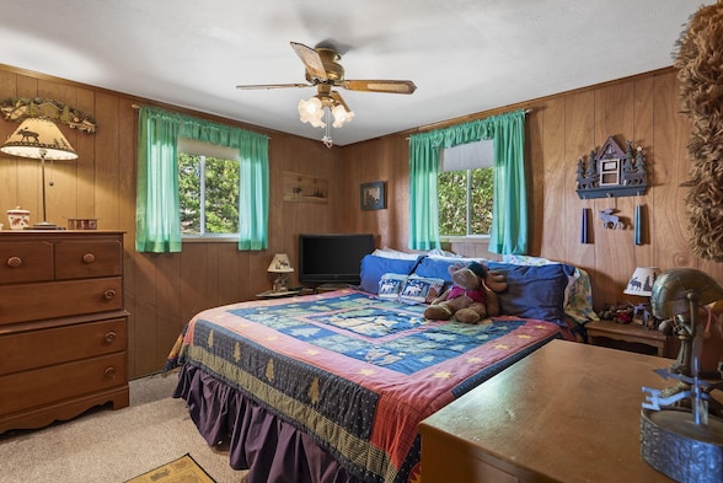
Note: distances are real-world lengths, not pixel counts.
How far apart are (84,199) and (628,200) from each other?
433 centimetres

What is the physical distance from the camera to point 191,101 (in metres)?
3.23

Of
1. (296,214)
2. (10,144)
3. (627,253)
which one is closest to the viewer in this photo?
(10,144)

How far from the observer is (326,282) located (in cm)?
428

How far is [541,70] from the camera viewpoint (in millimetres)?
2628

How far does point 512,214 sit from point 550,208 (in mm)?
312

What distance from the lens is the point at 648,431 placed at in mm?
622

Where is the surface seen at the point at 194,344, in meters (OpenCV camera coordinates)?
(-1.16, 0.72, 2.52)

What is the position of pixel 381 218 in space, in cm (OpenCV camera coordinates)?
(25, -29, 446)

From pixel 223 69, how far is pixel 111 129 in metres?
1.26

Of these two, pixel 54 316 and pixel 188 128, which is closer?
pixel 54 316

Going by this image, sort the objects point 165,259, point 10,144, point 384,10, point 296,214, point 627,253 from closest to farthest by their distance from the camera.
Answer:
1. point 384,10
2. point 10,144
3. point 627,253
4. point 165,259
5. point 296,214

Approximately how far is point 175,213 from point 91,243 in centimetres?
82

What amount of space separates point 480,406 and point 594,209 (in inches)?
107

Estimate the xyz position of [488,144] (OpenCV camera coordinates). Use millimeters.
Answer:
(1250, -958, 3520)

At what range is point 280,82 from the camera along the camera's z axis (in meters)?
2.86

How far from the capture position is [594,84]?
285cm

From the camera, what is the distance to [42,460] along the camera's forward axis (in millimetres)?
2049

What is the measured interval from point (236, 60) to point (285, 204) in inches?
78.5

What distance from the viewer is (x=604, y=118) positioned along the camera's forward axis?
2849 mm

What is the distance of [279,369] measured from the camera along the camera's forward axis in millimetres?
1824

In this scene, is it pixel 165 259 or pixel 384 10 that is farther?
pixel 165 259
